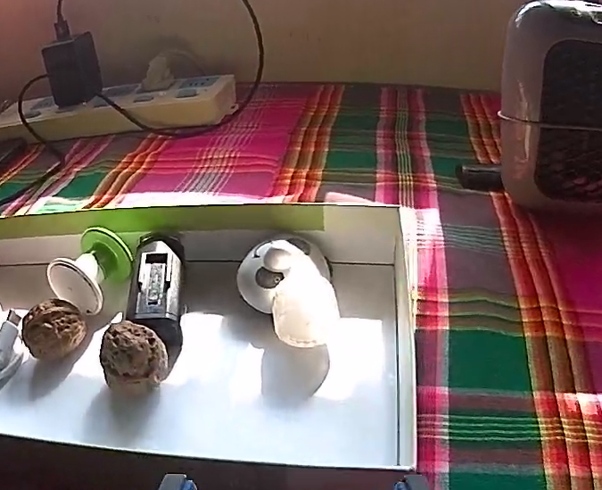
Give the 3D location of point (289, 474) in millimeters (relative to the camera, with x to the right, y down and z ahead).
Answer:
(-3, 66, 148)

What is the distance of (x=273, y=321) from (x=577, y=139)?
20.5 cm

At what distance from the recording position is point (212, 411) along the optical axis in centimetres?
20.8

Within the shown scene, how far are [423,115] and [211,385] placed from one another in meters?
0.342

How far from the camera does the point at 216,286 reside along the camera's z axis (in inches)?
10.73

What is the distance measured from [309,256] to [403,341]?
67 mm

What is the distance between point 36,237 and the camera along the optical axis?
0.292 metres

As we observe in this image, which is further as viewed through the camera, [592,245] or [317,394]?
[592,245]

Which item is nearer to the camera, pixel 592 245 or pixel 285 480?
pixel 285 480

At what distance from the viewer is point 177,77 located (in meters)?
0.551

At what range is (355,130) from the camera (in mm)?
445

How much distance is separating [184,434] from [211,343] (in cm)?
5.0

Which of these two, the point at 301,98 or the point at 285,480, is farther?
the point at 301,98

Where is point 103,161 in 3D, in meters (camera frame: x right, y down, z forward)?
(-0.159, -0.072, 0.425)

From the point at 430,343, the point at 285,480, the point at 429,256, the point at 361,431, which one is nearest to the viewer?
the point at 285,480

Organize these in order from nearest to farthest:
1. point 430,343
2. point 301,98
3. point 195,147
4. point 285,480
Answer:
1. point 285,480
2. point 430,343
3. point 195,147
4. point 301,98

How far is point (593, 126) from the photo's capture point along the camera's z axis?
11.09 inches

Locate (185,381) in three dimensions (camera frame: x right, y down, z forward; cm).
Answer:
(-4.8, 5.6, 22.1)

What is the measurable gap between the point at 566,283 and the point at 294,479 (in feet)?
0.631

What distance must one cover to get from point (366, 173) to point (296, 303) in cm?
17.1

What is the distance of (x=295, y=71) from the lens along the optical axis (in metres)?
0.561

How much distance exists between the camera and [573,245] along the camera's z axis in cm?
29.7

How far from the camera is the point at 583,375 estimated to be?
0.214 metres
